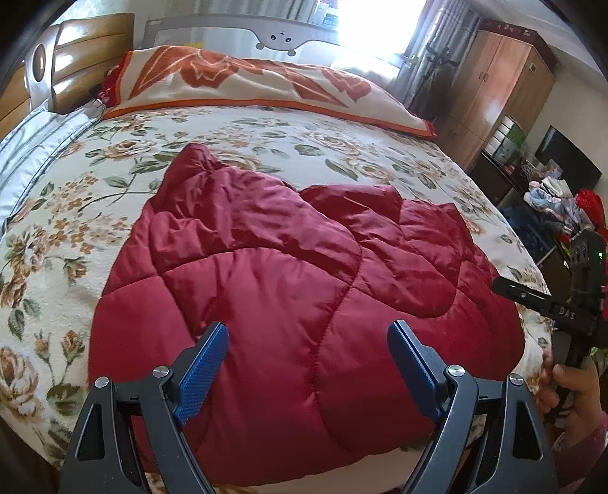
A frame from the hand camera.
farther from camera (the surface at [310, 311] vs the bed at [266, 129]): The bed at [266, 129]
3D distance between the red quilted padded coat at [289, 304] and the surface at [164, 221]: 134 mm
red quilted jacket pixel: [304, 274]
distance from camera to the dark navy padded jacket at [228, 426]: No dark navy padded jacket in view
